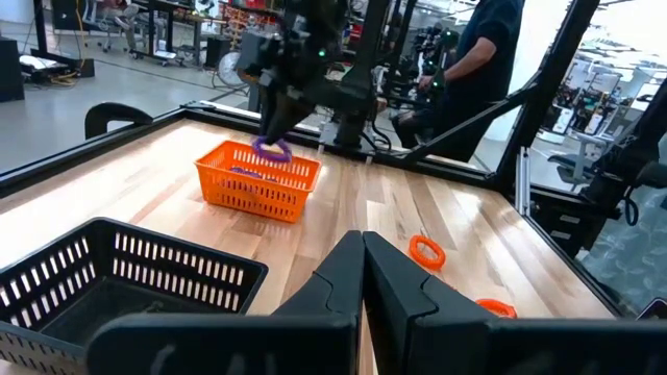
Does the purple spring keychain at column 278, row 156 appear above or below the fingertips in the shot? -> above
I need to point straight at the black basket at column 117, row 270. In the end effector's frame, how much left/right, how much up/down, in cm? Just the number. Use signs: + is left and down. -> [+20.2, +11.0]
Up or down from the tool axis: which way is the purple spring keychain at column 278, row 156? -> down
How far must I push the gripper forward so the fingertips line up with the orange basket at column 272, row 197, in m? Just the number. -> 0.306
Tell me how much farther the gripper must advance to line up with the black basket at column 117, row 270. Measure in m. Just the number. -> 0.154
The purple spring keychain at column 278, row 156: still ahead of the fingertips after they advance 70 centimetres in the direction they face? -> no
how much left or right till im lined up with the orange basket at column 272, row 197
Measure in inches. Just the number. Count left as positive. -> +3.6
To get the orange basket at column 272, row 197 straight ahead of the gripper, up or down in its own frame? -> down
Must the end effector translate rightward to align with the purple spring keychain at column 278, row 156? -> no
